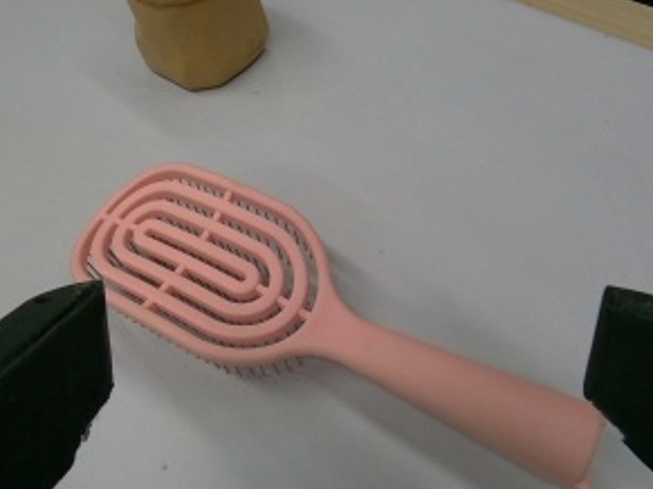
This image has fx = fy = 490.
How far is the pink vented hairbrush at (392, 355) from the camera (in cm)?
19.0
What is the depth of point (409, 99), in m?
0.300
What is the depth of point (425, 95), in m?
0.301
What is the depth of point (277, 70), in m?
0.322
